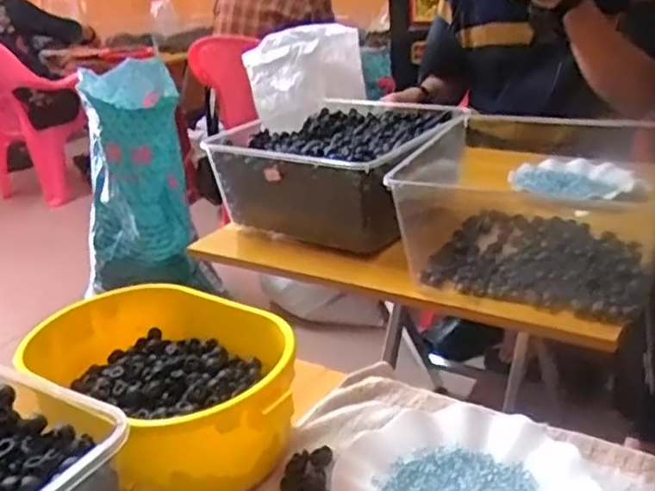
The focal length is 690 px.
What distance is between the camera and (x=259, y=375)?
0.580 meters

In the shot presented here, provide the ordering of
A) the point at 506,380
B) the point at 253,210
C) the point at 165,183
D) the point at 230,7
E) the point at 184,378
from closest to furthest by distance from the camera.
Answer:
1. the point at 184,378
2. the point at 253,210
3. the point at 506,380
4. the point at 165,183
5. the point at 230,7

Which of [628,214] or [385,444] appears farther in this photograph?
[628,214]

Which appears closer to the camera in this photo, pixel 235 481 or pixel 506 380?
pixel 235 481

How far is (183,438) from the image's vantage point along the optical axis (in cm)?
46.9

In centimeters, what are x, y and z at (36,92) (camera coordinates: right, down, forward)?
(-108.7, -57.2, 257.7)

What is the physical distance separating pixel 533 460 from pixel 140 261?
139.1 centimetres

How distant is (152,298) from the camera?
0.645 metres

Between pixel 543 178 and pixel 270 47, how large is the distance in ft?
2.698

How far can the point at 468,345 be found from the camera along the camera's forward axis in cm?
137.1

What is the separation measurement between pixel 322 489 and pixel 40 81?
8.034 feet

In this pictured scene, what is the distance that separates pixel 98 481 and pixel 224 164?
626mm

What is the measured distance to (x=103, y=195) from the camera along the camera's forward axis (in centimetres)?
169.1

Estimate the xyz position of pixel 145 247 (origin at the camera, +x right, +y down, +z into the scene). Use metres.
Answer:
(-0.460, 0.005, 1.739)

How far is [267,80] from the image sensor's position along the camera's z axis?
1595 millimetres

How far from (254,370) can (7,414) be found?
200 mm

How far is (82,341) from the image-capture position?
641 millimetres

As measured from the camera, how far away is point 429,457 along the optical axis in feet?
1.768

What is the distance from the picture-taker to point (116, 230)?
1723 millimetres

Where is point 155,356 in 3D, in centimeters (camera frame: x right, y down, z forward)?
(-15.5, 10.0, 62.3)

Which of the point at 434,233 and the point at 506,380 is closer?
the point at 434,233

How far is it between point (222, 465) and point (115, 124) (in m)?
1.204

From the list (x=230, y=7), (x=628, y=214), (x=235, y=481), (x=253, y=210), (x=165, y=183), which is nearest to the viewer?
(x=235, y=481)
